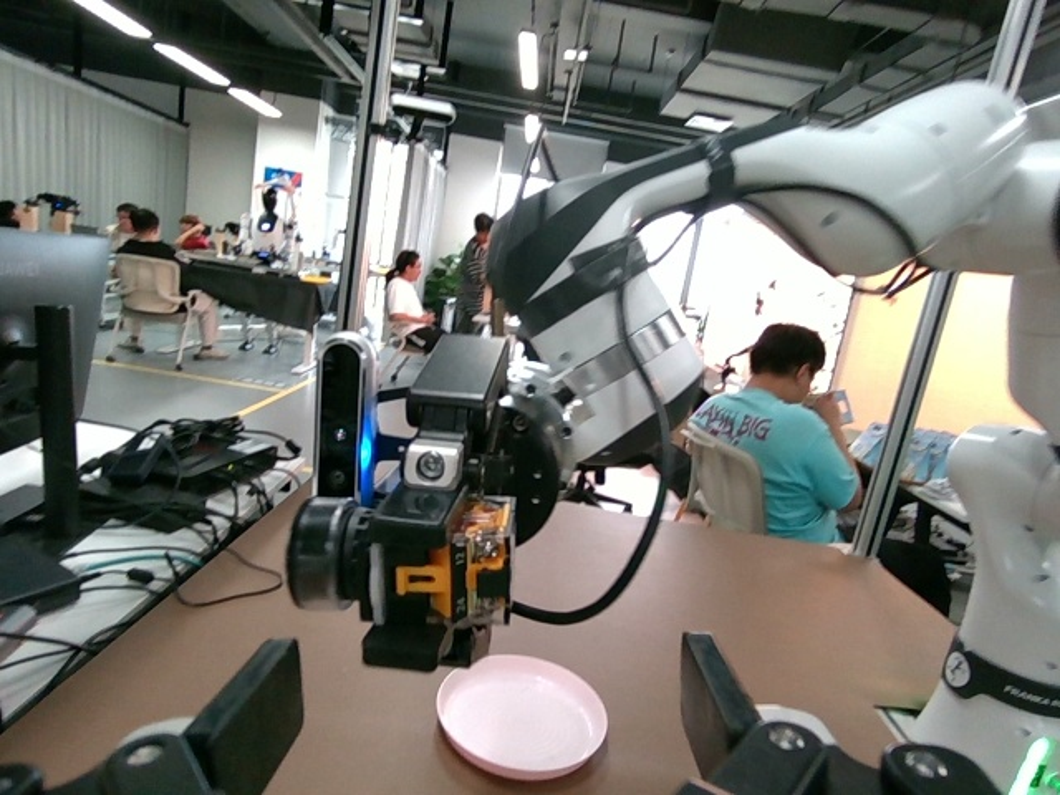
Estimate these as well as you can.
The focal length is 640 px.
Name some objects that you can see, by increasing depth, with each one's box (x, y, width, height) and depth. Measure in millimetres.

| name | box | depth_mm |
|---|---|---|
| pink plate | [436, 654, 172, 126] | 700 |
| black computer monitor | [0, 229, 109, 308] | 968 |
| beige chair | [684, 424, 83, 111] | 2014 |

